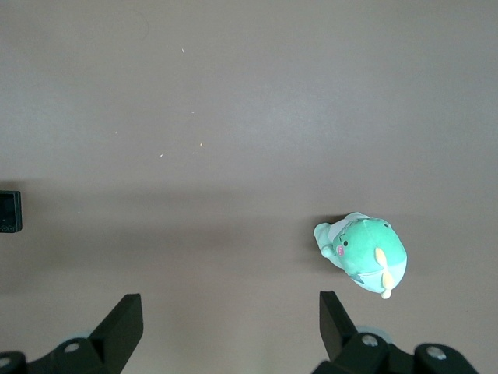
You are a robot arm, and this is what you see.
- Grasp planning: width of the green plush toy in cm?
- 9.9 cm
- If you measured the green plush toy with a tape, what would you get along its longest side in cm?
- 14.5 cm
